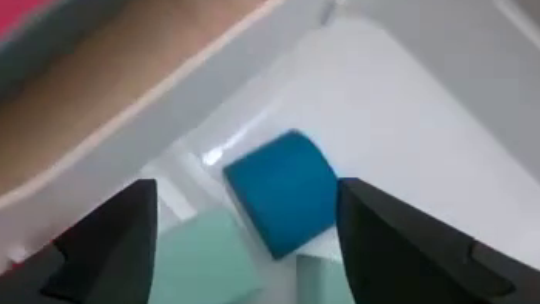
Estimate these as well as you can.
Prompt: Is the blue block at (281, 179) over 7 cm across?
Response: no

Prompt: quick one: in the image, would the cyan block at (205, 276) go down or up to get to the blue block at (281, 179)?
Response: up

